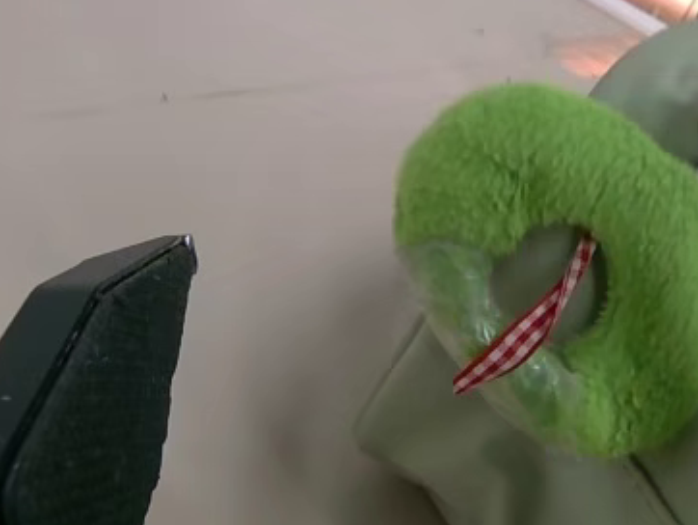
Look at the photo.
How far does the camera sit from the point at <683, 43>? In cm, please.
16.9cm

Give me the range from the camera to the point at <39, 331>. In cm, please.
7.4cm

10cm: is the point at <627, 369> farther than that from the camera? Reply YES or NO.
YES

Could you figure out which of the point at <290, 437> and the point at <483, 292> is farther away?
the point at <290, 437>

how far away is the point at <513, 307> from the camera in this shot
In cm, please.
15.5cm

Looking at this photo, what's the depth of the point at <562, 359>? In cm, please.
15.4cm

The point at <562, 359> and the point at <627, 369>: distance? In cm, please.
1.3cm

